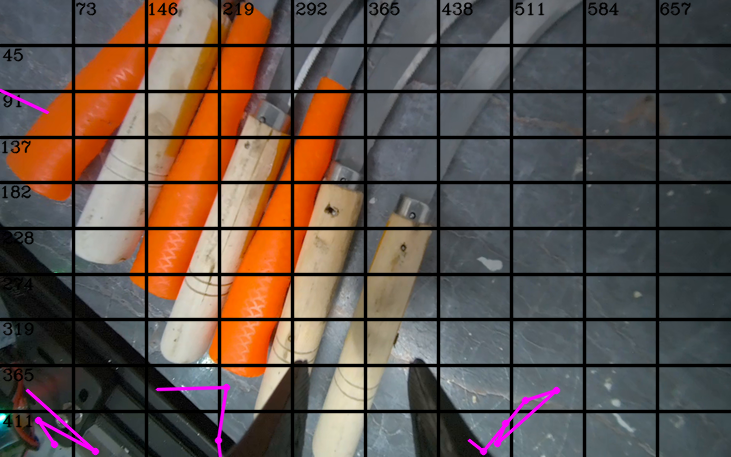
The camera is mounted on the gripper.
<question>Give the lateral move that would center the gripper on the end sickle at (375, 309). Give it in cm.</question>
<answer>0.7 cm right</answer>
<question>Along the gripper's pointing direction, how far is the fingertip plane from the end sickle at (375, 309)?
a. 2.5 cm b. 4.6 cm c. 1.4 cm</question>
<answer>a.</answer>
